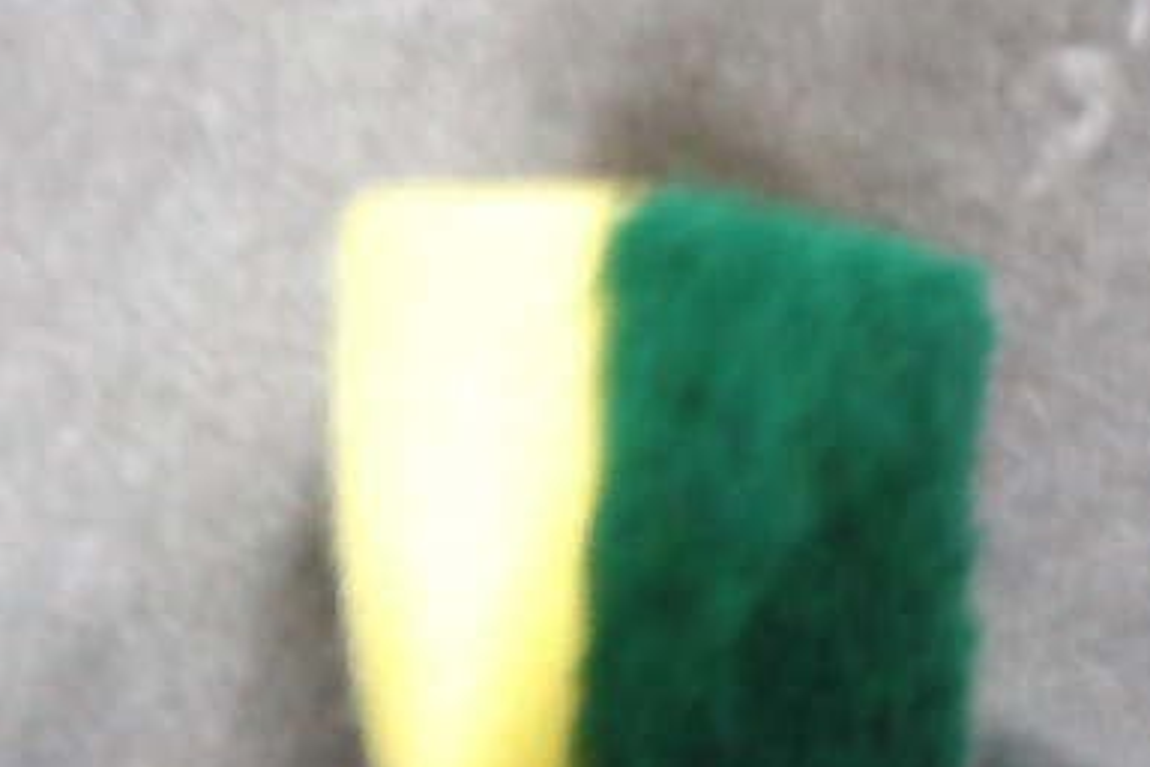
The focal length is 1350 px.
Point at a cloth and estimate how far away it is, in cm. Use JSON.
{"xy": [654, 672], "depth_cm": 9.6}
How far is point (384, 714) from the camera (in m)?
0.10
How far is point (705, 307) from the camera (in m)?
0.10
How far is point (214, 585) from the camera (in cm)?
12.7
